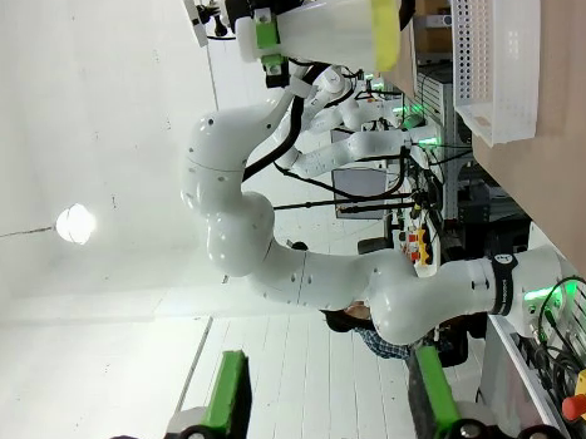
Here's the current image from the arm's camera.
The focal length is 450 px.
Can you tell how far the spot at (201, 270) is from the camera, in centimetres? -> 466.6 cm.
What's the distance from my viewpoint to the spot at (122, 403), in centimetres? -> 293.6 cm.
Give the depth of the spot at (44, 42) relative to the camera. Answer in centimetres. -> 415.8 cm.
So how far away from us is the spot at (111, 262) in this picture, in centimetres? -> 501.8 cm.
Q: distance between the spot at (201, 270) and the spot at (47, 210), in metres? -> 2.151 m.
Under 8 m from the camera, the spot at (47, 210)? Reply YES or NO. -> YES.
